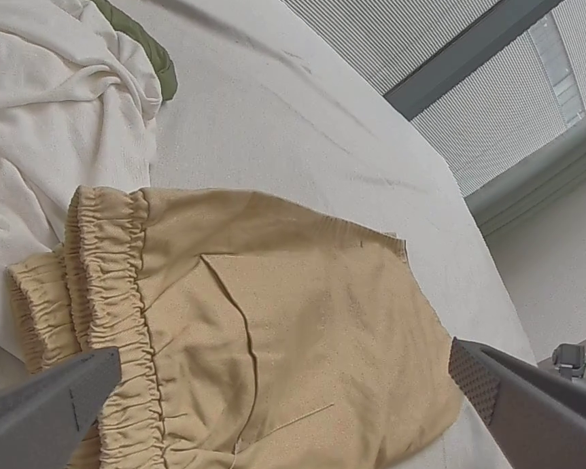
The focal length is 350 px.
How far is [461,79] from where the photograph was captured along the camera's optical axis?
4.152 ft

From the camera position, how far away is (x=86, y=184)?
15.8 centimetres

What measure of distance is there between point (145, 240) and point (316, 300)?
0.584 ft

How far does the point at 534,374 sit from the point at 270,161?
0.345 m

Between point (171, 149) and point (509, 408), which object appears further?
point (171, 149)

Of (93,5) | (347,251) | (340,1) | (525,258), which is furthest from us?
(525,258)

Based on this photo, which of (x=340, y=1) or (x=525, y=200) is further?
(x=525, y=200)

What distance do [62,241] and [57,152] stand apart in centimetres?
4.4

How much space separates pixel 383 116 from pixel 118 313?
99.7cm

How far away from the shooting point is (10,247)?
126 mm

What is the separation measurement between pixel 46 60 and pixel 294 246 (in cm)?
22.8

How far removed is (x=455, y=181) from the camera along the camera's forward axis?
142.7cm

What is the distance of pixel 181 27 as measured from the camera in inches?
14.91

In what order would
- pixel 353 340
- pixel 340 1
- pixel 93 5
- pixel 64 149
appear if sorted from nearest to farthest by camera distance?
pixel 64 149
pixel 93 5
pixel 353 340
pixel 340 1

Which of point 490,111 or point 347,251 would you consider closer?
point 347,251

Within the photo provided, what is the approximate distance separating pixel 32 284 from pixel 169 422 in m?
0.079

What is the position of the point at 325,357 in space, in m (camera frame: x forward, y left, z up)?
(0.294, -0.027, -0.104)

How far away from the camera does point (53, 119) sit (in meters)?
0.150

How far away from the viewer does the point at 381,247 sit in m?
0.481

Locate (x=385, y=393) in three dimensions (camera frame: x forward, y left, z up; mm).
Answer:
(291, -78, -138)

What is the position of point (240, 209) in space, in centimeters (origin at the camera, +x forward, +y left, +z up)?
(22.0, 3.3, 1.6)

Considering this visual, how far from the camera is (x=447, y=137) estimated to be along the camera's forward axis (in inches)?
61.32

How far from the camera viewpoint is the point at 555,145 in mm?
1467
